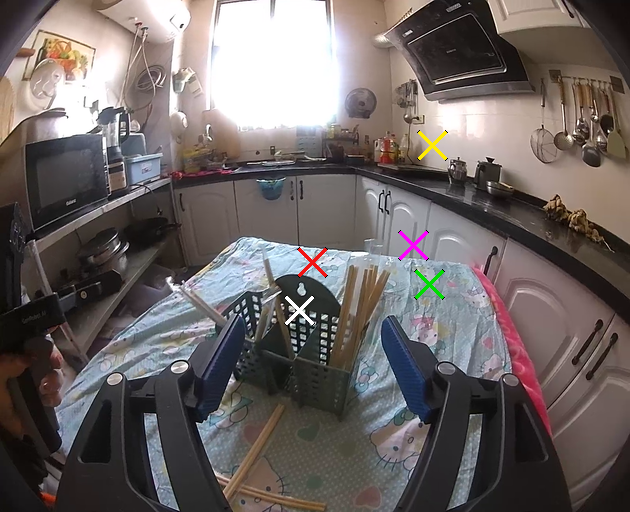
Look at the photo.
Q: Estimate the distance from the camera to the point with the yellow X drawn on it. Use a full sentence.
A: The estimated depth of the point with the yellow X drawn on it from the camera is 58 inches.
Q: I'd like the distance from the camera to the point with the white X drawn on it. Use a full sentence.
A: Relative to the camera, the point with the white X drawn on it sits at a depth of 12 inches.
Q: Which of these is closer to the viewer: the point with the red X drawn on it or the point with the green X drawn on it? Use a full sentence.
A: Comparing the point with the red X drawn on it and the point with the green X drawn on it, the smaller distance from the camera belongs to the point with the green X drawn on it.
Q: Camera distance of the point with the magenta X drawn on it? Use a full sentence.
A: Measured from the camera, the point with the magenta X drawn on it is 40 inches away.
